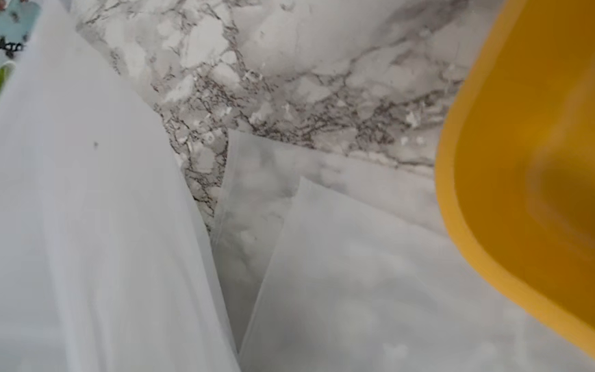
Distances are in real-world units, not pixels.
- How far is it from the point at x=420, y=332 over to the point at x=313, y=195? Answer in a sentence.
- As the crow flies, the point at x=420, y=332 to the point at x=313, y=195 is 0.099 m.
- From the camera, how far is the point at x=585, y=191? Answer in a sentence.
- Relative to the camera, the point at x=585, y=191 sits at a depth of 0.241 m.
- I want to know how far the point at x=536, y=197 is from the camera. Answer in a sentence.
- The point at x=536, y=197 appears at a camera distance of 0.247 m.
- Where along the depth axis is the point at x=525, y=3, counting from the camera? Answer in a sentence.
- The point at x=525, y=3 appears at a camera distance of 0.194 m.
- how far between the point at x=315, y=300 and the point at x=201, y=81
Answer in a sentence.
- In the real scene, the point at x=315, y=300 and the point at x=201, y=81 are separated by 0.199 m, point to point.
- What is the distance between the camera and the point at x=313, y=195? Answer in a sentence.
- The camera is separated from the point at x=313, y=195 by 0.314 m.
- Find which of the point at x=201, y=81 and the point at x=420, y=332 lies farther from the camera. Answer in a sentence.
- Given the point at x=201, y=81 and the point at x=420, y=332, the farther one from the lens is the point at x=201, y=81.
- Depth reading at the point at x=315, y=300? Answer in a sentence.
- The camera sees the point at x=315, y=300 at a depth of 0.309 m.
